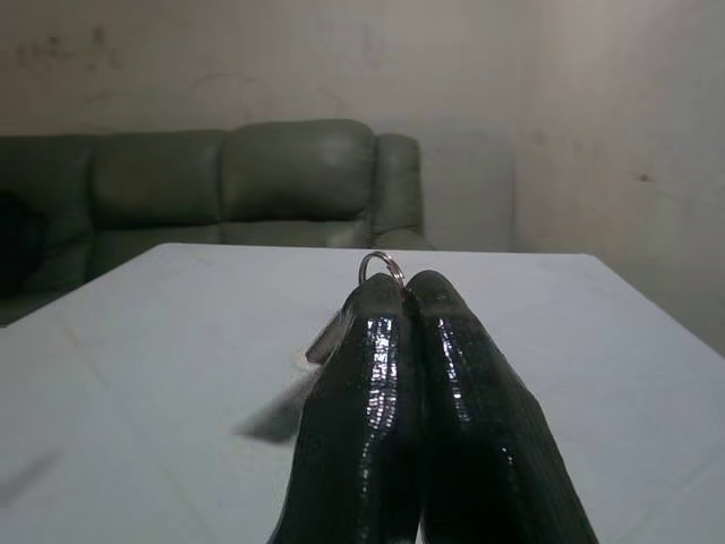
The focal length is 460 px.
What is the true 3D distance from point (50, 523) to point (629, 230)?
Between point (50, 523) and point (629, 230), the distance is 91.7 centimeters.
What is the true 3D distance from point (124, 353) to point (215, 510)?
Between point (124, 353) and point (215, 510), the distance is 25.2 centimeters.
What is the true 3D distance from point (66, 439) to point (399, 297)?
Between point (66, 439) and point (399, 297), the distance is 36.1 centimeters.
